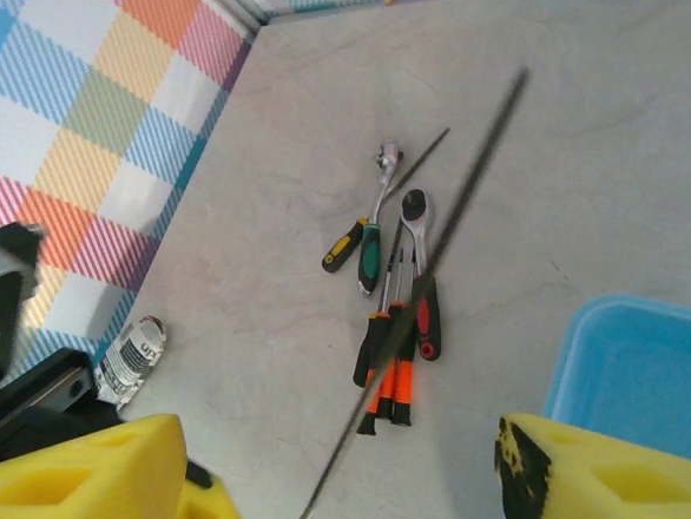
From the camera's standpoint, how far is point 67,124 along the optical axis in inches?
23.00

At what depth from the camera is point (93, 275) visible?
2.147 ft

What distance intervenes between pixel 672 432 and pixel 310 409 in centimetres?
26.4

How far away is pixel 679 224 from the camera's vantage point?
29.7cm

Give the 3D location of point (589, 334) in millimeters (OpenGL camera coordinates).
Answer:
(128, -40, -246)

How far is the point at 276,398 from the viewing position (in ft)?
1.437

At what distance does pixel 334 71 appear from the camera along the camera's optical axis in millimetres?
552

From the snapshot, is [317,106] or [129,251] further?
[129,251]

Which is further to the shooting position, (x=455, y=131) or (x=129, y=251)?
(x=129, y=251)

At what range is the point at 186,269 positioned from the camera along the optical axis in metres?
0.593

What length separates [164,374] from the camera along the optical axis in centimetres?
54.8

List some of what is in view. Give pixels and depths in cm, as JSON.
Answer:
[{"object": "small white labelled cylinder", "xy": [131, 356], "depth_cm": 54.3}]

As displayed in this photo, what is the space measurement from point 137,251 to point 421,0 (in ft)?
1.699

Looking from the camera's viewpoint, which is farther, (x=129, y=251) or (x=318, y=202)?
(x=129, y=251)

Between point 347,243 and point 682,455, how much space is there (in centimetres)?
28.3

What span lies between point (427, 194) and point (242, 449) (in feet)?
0.978

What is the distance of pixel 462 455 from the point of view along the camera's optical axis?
32.5 cm

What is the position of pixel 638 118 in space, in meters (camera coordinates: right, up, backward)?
(0.208, 0.100, -0.333)
